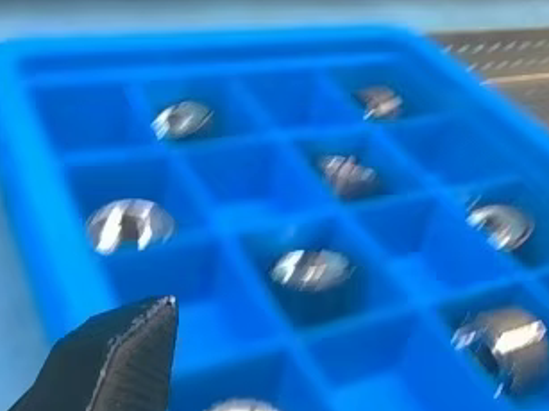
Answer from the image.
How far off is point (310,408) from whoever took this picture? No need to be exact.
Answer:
Somewhere near 21 cm.
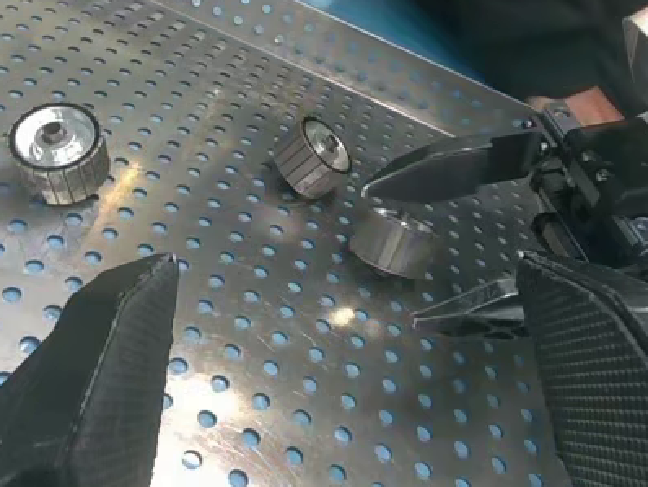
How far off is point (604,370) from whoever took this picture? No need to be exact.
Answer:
Somewhere near 8 cm.
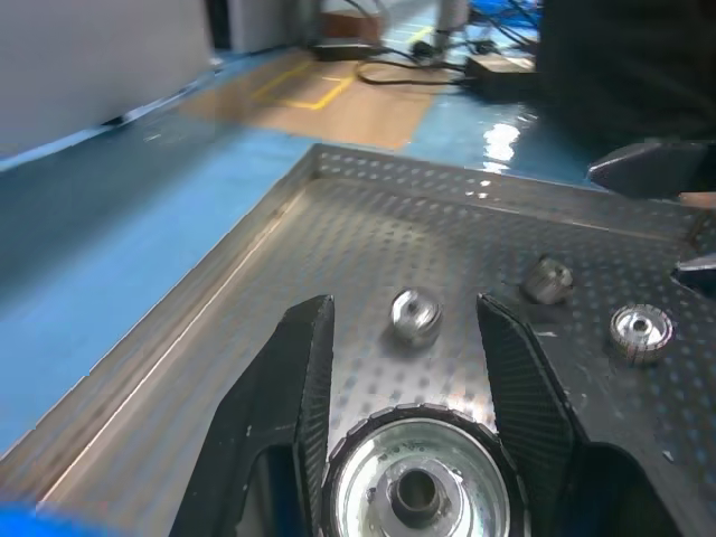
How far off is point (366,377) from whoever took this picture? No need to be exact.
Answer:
Somewhere near 28 cm.
